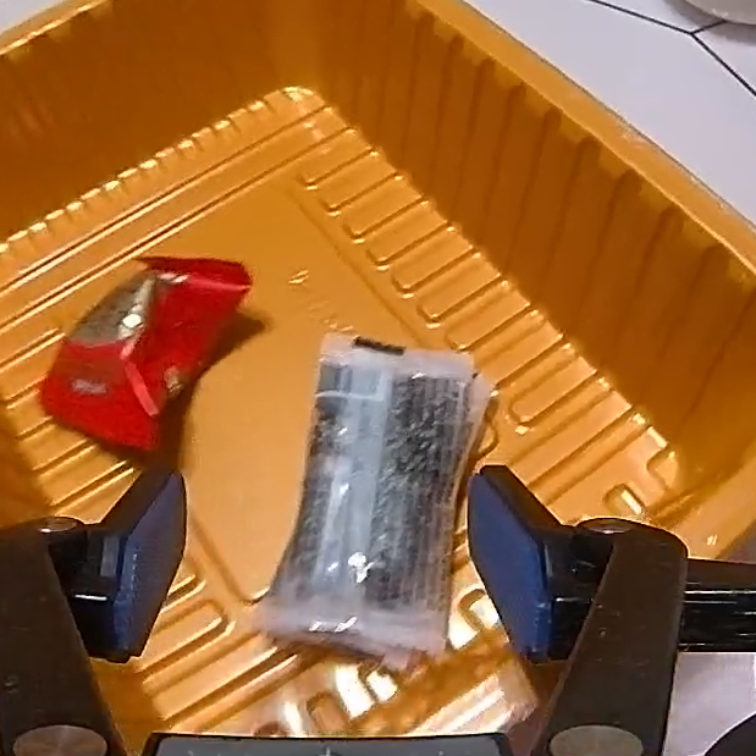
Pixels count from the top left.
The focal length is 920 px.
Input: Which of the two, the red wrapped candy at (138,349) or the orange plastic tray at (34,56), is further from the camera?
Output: The orange plastic tray
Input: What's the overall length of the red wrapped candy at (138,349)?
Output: ~64 mm
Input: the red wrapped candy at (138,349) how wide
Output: ~38 mm
